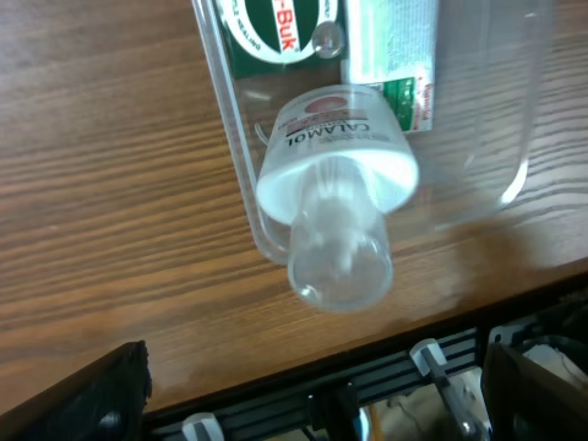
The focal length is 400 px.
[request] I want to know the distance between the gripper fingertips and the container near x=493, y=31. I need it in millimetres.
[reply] 250
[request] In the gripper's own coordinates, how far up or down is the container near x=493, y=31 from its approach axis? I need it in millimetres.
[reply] up: 70
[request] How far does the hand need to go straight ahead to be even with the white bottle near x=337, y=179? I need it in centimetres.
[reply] 5.5
